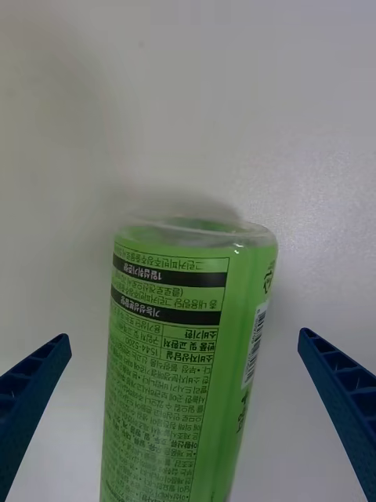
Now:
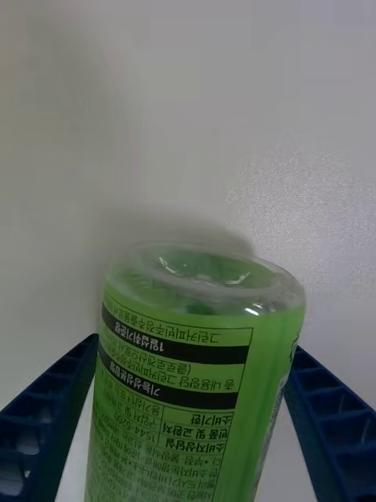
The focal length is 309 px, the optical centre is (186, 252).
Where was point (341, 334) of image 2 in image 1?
[319, 287]
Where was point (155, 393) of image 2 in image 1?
[156, 314]
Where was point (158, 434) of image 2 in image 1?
[160, 349]
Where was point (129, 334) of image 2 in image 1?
[135, 270]
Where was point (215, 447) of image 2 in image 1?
[205, 358]
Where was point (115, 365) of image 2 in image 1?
[125, 298]
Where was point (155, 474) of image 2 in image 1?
[159, 383]
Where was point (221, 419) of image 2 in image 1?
[208, 333]
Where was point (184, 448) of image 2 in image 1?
[181, 358]
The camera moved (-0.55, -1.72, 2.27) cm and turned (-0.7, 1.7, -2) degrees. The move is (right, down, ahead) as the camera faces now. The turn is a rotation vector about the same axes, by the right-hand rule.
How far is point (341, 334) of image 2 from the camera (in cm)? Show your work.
Same point in image 1: (319, 287)
Lens distortion: small
Corrected for the turn = (319, 287) rotated by (0.7, -1.7, 2) degrees = (307, 287)
Shift in y = 287 - 334 = -47 px
Pixels from centre = 287 - 252 = 35 px
Depth = (focal length * move down - pixels from centre * move ahead) / shift = (309 * (-1.72) - 35 * 2.27) / (-47) = (-531.48 - 79.45) / (-47) = -610.93 / (-47) = 13.0 cm
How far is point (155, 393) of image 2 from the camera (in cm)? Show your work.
Same point in image 1: (156, 314)
Lens distortion: small
Corrected for the turn = (156, 314) rotated by (0.7, -1.7, 2) degrees = (145, 309)
Shift in y = 309 - 393 = -84 px
Pixels from centre = 309 - 252 = 57 px
Depth = (focal length * move down - pixels from centre * move ahead) / shift = (309 * (-1.72) - 57 * 2.27) / (-84) = (-531.48 - 129.39) / (-84) = -660.87 / (-84) = 7.9 cm
